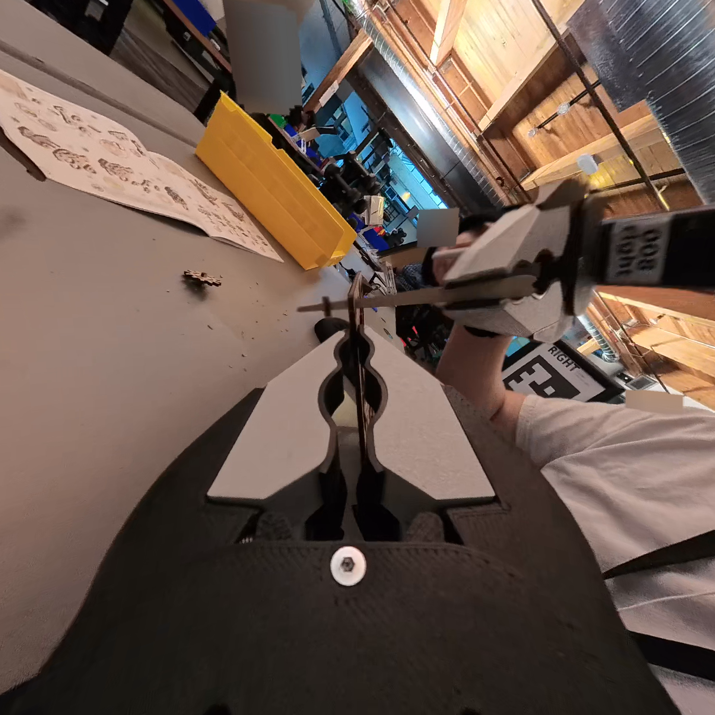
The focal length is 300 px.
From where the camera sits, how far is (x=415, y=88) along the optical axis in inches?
195.51

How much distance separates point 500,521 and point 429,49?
6981 millimetres

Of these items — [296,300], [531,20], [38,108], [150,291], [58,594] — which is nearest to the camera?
[58,594]

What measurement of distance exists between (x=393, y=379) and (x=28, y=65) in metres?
0.474

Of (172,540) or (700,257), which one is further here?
(700,257)

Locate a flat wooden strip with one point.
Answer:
(406,299)

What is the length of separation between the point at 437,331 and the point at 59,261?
183.82 inches

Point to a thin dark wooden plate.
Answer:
(361, 387)

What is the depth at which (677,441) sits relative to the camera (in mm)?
292

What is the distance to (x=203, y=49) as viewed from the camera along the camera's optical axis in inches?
72.77

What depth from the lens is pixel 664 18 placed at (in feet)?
5.245

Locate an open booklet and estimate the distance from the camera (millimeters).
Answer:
(116, 166), 279 millimeters

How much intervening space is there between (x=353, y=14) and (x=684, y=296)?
21.655ft

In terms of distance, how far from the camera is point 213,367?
213 millimetres

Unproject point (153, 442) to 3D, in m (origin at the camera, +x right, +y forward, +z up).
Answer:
(-0.101, 0.148, -0.042)

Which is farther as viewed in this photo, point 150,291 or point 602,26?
point 602,26

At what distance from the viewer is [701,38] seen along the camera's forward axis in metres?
1.569

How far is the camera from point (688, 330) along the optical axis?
4.727 metres

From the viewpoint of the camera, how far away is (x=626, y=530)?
260 millimetres

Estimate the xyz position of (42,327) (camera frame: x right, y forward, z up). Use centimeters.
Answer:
(-15.1, 14.4, 1.4)

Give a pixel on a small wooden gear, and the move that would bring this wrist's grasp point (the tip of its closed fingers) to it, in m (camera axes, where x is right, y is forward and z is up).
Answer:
(203, 276), offset (-0.134, 0.110, 0.056)

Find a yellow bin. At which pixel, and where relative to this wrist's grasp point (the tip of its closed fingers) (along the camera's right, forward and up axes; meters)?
(270, 181), offset (-0.144, 0.349, 0.279)
